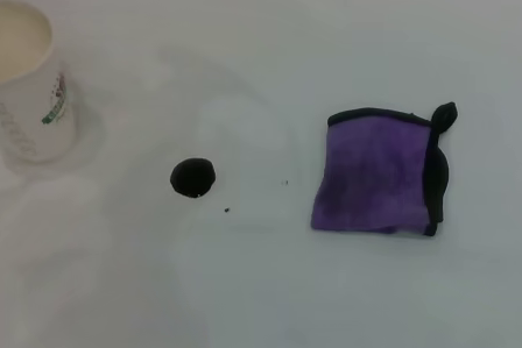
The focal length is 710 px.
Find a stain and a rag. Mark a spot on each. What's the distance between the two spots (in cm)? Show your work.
Stain: pixel (192, 177), depth ≈ 61.0 cm
Rag: pixel (375, 190), depth ≈ 57.8 cm
Difference in the image plane ≈ 15.7 cm
Depth difference = 61.0 - 57.8 = 3.2 cm
Straight-line distance = √(difference in the image plane² + depth difference²) = √(15.7² + 3.2²) = 16.0 cm
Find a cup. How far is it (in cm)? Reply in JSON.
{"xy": [21, 91], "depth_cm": 53.6}
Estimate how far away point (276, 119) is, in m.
0.641
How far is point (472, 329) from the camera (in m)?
0.523
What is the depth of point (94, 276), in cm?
56.4
